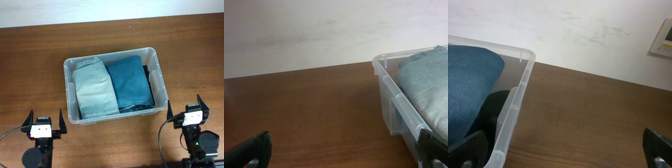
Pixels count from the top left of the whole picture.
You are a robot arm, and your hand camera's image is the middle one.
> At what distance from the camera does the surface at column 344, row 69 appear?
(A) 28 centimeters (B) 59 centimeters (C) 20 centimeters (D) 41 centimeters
(B)
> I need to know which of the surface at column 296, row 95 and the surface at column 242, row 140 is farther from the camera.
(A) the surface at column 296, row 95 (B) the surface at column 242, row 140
(A)
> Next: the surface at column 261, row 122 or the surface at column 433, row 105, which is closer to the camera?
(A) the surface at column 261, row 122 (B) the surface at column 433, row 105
(B)
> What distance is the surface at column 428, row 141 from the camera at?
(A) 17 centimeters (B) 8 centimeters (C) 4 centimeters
(B)
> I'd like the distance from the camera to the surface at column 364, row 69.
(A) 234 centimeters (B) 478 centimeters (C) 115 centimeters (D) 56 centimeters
(D)
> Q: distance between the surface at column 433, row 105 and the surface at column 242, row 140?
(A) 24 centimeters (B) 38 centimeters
(B)
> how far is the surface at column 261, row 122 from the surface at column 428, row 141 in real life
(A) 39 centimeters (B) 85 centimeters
(A)
